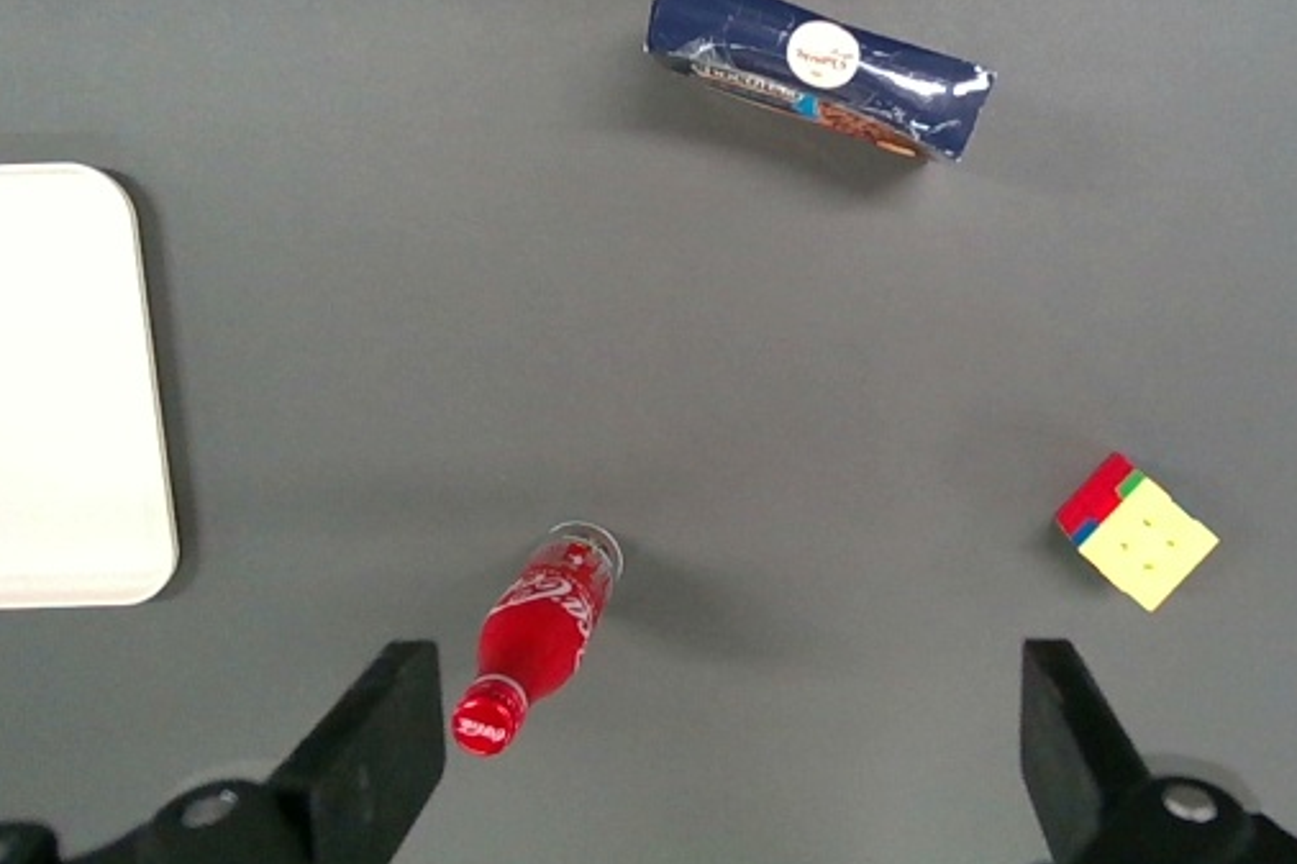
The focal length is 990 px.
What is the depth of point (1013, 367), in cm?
59.1
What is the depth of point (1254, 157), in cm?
57.5
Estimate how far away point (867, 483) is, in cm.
59.9
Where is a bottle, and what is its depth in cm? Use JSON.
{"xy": [534, 637], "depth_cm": 48.6}
